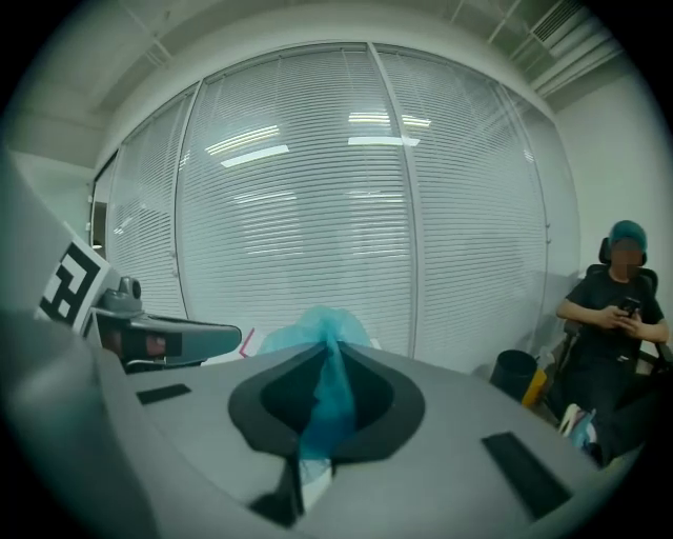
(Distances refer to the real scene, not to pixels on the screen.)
I want to know how far the point at column 378, row 242 is from the point at column 284, row 146.
20.6 inches.
Calculate the distance from the point at column 422, row 185 to the point at column 394, row 176.
4.4 inches.
How far from the point at column 456, row 367 is the point at column 382, row 324?
21.6 inches.
Let me know the depth of the point at column 378, row 242.
22.4 inches.
Range to the point at column 400, row 180?
21.0 inches.
What's the depth to the point at column 284, row 146?
20.4 inches.
Need depth of the point at column 394, row 176 from the camera.
20.9 inches.
